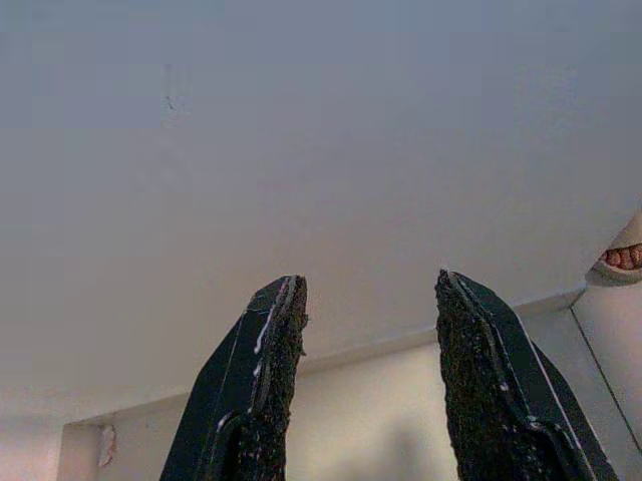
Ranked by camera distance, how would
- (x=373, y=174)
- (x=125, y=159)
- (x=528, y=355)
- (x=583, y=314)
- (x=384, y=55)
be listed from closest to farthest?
(x=528, y=355), (x=384, y=55), (x=125, y=159), (x=373, y=174), (x=583, y=314)

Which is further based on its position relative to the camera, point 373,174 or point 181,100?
point 373,174

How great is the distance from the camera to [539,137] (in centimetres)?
29.4

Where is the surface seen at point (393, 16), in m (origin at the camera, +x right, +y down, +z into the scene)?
(0.034, -0.109, 0.196)

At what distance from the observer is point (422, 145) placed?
28.4 centimetres

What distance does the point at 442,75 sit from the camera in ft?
0.763

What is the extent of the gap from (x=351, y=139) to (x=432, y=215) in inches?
5.37

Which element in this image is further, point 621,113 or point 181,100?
point 621,113

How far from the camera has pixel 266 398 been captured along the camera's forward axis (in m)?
0.073

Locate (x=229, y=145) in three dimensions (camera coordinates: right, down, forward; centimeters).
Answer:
(-5.9, -6.0, 25.5)

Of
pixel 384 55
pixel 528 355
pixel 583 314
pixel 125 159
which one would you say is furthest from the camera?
pixel 583 314

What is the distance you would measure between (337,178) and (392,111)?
6.8cm

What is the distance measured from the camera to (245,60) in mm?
205

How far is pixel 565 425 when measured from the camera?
0.200ft

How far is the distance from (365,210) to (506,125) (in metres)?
0.124

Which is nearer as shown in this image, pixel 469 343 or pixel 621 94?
pixel 469 343

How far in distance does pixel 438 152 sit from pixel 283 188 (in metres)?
0.116

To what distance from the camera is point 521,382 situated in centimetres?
6.7

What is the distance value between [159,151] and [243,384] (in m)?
0.216

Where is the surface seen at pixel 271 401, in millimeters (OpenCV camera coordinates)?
(-10, 30, 76)

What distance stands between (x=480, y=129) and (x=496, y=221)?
0.478 feet

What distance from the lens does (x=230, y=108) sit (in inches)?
9.06

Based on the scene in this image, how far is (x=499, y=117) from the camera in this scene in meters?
0.269
